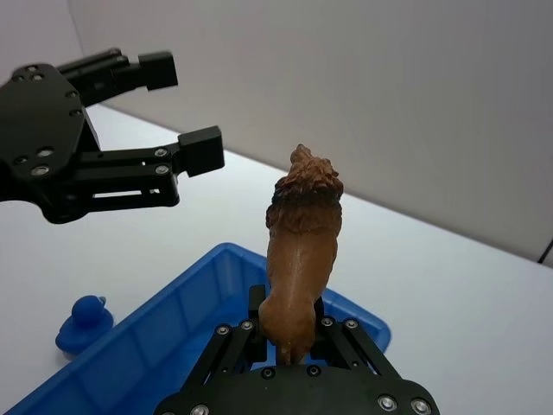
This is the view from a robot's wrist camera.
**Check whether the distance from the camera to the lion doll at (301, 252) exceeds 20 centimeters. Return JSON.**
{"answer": false}

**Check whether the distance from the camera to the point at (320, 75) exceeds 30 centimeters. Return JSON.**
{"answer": true}

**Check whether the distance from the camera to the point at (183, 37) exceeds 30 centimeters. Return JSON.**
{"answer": true}

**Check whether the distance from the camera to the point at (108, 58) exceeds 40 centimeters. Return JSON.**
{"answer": false}

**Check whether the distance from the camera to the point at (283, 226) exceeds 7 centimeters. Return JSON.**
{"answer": true}

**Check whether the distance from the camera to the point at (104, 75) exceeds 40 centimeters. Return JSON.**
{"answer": false}

